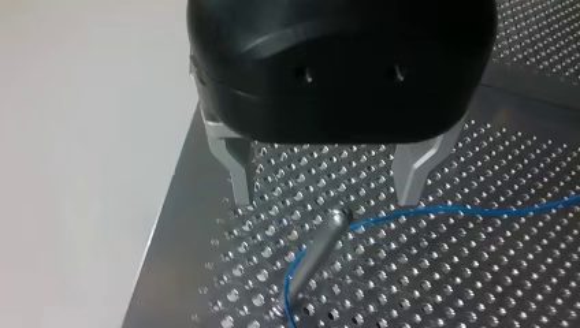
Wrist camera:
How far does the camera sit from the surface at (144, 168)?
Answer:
About 37.2cm from the camera.
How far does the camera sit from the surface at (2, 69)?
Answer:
About 40.6cm from the camera.
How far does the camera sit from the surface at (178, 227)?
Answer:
About 34.1cm from the camera.
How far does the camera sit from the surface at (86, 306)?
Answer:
About 29.6cm from the camera.
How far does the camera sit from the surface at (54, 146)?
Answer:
About 36.8cm from the camera.
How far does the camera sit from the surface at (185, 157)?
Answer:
About 37.6cm from the camera.
